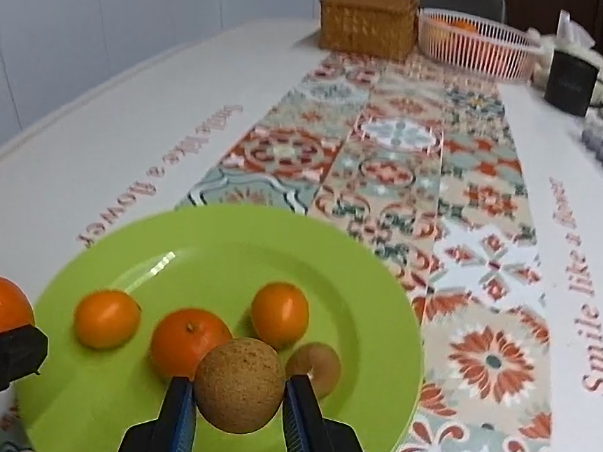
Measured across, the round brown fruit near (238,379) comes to 0.024 meters.
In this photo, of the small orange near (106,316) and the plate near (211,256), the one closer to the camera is the small orange.
